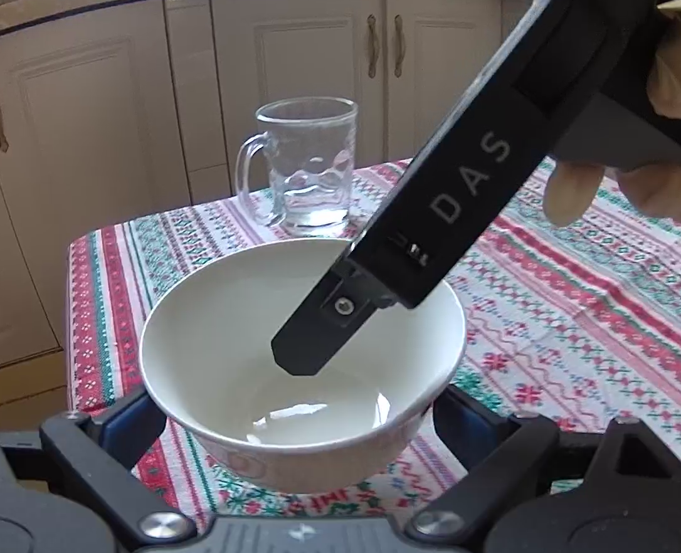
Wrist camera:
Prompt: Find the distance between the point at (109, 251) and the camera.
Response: around 14 in

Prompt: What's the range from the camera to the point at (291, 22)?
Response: around 32 in

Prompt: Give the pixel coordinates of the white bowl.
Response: (234, 363)

